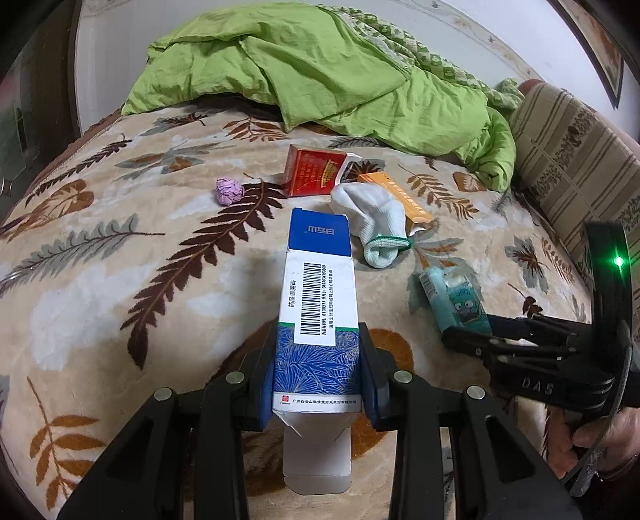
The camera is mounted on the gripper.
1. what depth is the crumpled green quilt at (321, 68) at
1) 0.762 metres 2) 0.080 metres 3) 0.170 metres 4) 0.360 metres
4
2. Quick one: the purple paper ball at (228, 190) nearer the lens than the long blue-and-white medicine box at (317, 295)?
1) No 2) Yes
1
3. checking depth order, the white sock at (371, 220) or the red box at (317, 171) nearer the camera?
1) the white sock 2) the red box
1
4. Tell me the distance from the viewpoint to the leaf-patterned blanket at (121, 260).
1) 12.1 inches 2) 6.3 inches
2
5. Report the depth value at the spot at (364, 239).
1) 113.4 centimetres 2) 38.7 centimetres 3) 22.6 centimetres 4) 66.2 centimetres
3
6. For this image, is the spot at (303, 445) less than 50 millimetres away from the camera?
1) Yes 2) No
2
